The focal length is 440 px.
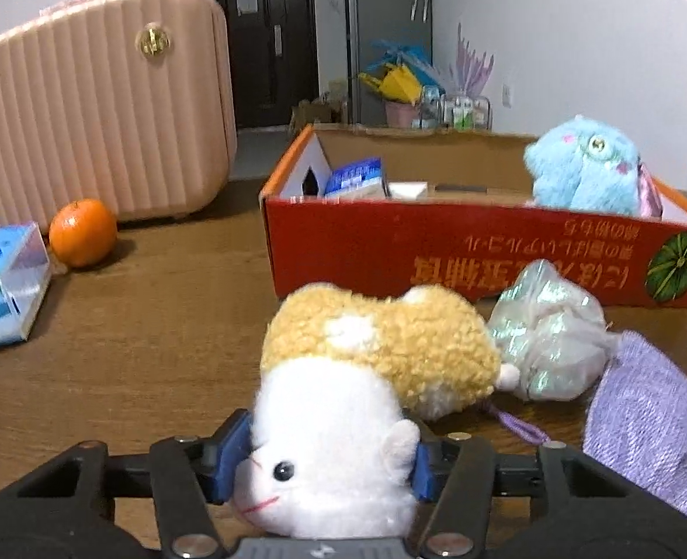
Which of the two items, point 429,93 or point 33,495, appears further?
point 429,93

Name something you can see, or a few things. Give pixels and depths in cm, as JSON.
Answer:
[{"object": "red cardboard box", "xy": [444, 254], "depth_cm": 25.7}, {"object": "white-and-tan plush toy", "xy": [327, 447], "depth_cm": 12.1}]

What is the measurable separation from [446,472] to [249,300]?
208 millimetres

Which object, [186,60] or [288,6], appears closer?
[186,60]

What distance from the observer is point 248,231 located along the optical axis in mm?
380

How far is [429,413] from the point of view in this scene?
0.515 feet

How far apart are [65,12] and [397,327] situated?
39.6 cm

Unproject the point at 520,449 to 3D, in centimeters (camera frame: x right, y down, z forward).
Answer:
(8.1, 7.5, 17.6)

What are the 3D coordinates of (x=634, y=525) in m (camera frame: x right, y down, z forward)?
(0.051, 0.041, 0.054)

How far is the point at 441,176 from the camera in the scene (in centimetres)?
45.7

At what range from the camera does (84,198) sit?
1.224ft

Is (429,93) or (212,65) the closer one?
(212,65)

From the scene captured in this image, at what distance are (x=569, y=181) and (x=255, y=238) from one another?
9.98 inches

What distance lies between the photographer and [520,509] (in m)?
0.147

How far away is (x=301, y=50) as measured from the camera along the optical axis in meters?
4.127

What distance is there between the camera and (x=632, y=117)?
2.959 feet

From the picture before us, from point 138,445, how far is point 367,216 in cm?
17.1

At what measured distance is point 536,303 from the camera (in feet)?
0.580
